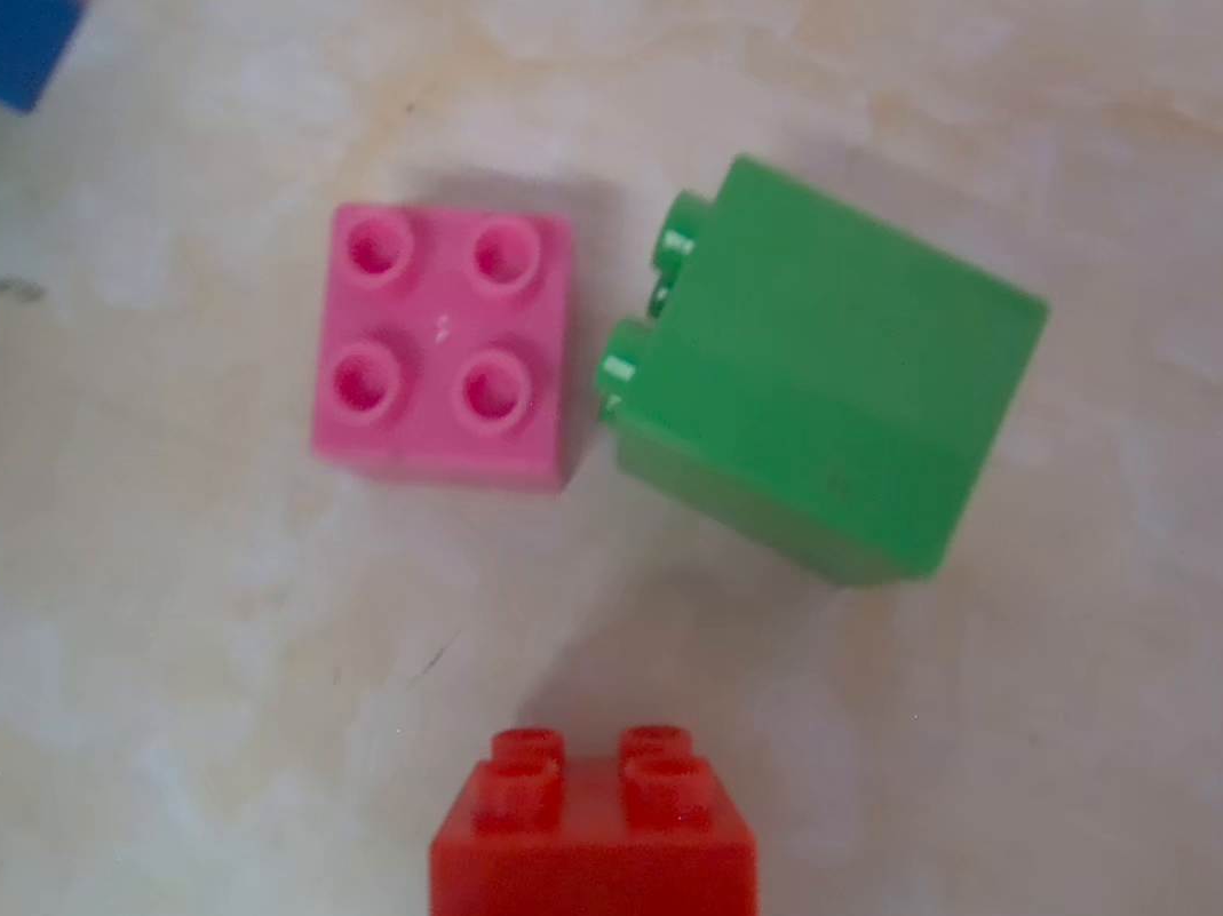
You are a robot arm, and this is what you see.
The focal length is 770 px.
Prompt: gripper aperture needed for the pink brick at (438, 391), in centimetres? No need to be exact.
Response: About 3 cm.

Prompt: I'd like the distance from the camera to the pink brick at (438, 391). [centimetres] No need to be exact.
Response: That's 10 cm.

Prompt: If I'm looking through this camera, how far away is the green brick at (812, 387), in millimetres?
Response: 85 mm from the camera.

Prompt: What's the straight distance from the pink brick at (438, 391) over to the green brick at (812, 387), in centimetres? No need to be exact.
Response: About 5 cm.

